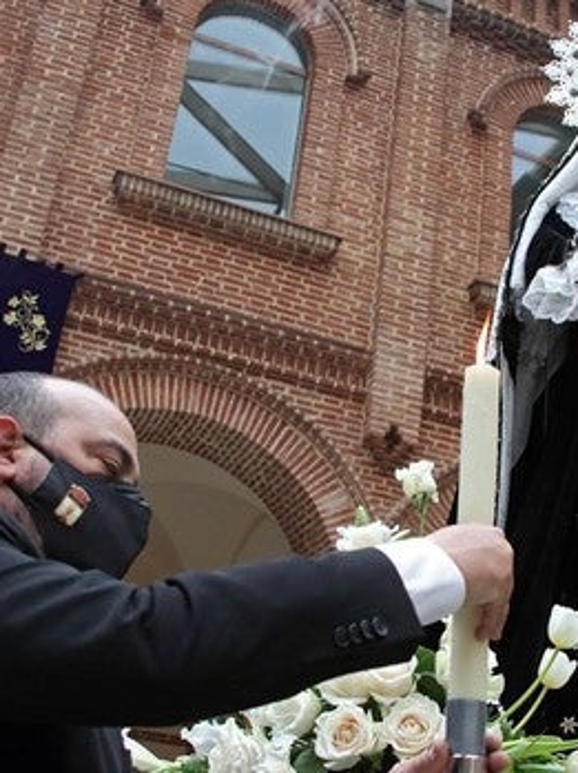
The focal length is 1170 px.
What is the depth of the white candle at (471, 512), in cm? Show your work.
Opposite edges: (483, 325), (466, 699)
Real size: about 38.0 cm
Size in pixels = sqrt((483 - 466)^2 + (699 - 325)^2) = 374 px
Distance = focal length * real size / size in pixels = 1170 * 38.0 / 374 = 118.9 cm
